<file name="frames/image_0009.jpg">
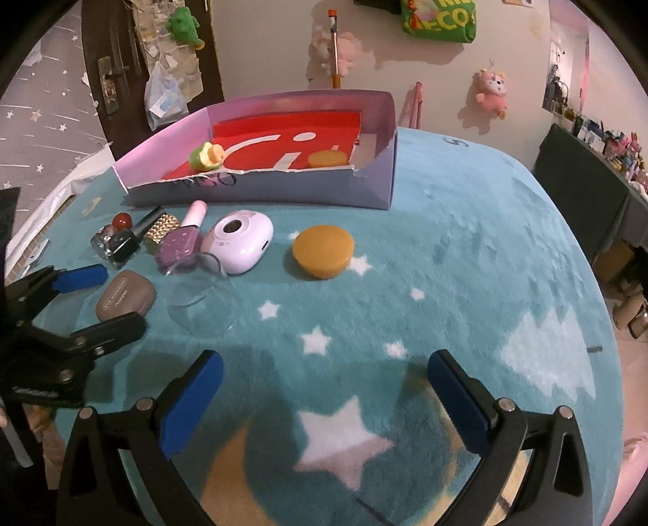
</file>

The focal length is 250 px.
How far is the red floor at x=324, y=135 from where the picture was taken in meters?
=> 0.306
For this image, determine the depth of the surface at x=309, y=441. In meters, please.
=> 0.096
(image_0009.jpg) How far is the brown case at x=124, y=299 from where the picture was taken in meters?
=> 0.130
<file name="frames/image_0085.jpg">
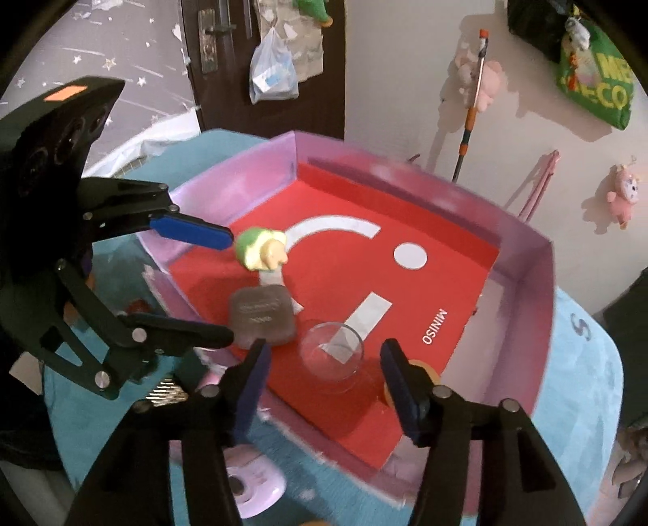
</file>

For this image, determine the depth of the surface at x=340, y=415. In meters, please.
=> 0.146
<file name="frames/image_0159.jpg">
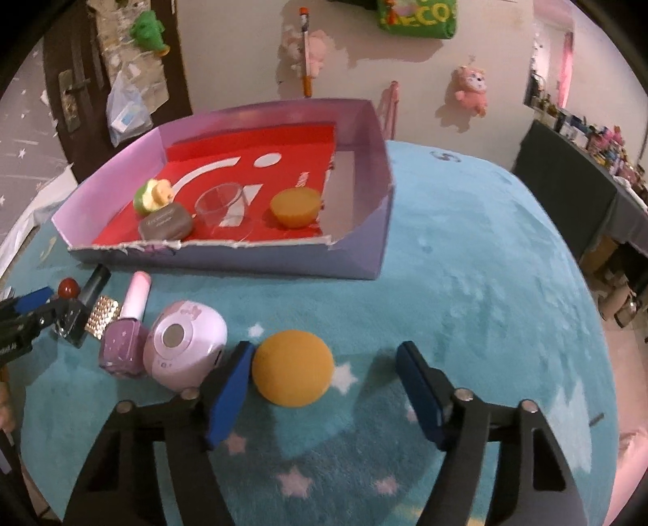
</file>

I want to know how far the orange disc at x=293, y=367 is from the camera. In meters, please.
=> 0.106
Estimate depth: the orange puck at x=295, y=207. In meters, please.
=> 0.174
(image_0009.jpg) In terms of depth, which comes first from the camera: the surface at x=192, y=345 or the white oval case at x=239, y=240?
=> surface at x=192, y=345
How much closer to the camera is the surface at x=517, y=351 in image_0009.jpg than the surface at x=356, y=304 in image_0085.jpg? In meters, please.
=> 0.091
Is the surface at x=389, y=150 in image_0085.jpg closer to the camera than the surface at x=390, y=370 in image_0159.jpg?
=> nope
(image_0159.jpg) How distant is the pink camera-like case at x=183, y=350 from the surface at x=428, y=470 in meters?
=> 0.131
